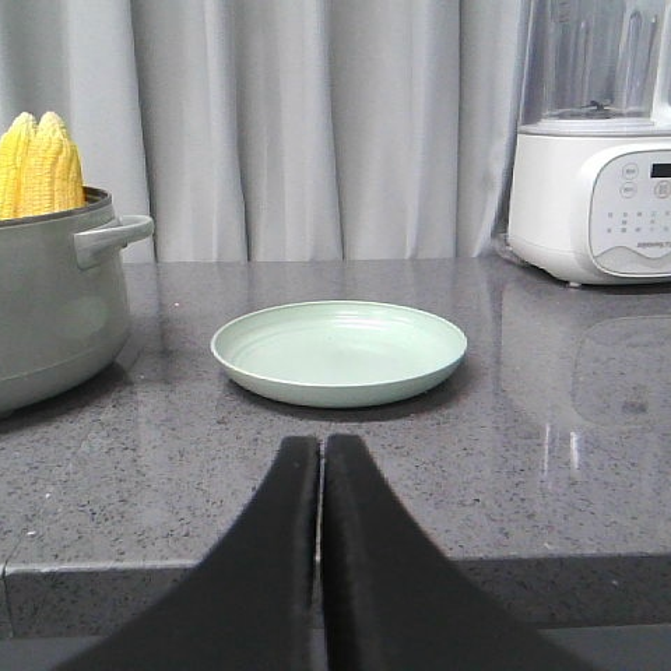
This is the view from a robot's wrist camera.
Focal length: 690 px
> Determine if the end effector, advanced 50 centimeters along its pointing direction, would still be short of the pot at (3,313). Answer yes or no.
No
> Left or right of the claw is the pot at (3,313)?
Left
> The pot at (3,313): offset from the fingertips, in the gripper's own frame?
Left 19.5 centimeters, then down 8.4 centimeters, then forward 30.5 centimeters
